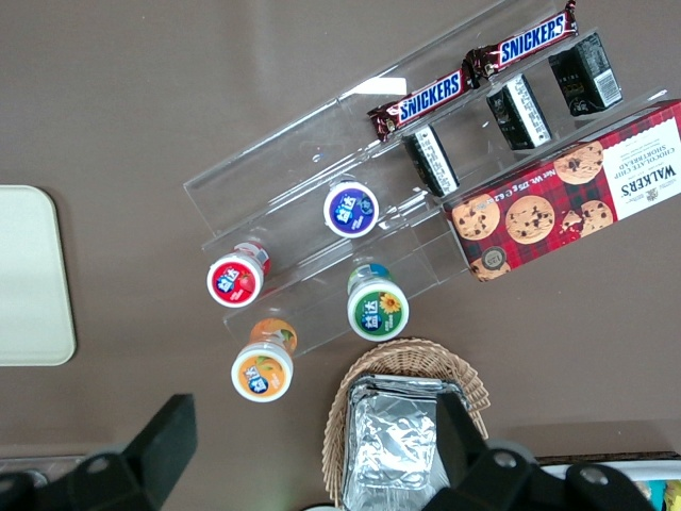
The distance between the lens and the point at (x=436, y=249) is 56 centimeters.
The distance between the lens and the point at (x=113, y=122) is 55 centimeters.
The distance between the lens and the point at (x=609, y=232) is 60 centimeters.
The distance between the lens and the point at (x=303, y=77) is 55 centimeters.
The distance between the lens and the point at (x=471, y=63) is 42 centimeters.
